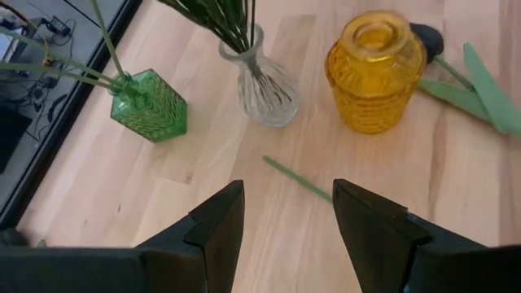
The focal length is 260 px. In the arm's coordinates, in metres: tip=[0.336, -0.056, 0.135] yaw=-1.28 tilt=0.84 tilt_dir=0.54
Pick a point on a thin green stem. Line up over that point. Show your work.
Thin green stem: at (297, 179)
Going straight down, the gripper lands at: (317, 238)
Error right in the image ≈ -0.014 m
Error up in the image ≈ 0.057 m
Image right, in the arm's axes = (cos(yaw), sin(yaw)) = (cos(-1.28), sin(-1.28)) = (0.287, -0.958)
Image up, in the arm's axes = (-sin(yaw), cos(yaw)) = (0.958, 0.287)
Move = error right × image right + error up × image up = -0.014 × (0.287, -0.958) + 0.057 × (0.958, 0.287) = (0.051, 0.030) m
New position = tip + move = (0.336, -0.056) + (0.051, 0.030) = (0.387, -0.026) m
Length of the move = √(0.051² + 0.030²) = 0.059 m
Lined up before moving (within 0.02 m)? 0.059 ≥ 0.02, so no
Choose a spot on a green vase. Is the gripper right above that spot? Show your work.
Green vase: at (150, 106)
Going straight down, the gripper lands at: (317, 238)
Error right in the image ≈ -0.160 m
Error up in the image ≈ 0.135 m
Image right, in the arm's axes = (cos(yaw), sin(yaw)) = (cos(-1.28), sin(-1.28)) = (0.287, -0.958)
Image up, in the arm's axes = (-sin(yaw), cos(yaw)) = (0.958, 0.287)
Move = error right × image right + error up × image up = -0.160 × (0.287, -0.958) + 0.135 × (0.958, 0.287) = (0.083, 0.192) m
New position = tip + move = (0.336, -0.056) + (0.083, 0.192) = (0.419, 0.136) m
Length of the move = √(0.083² + 0.192²) = 0.209 m
Lined up (within 0.02 m)? 0.209 ≥ 0.02, so no
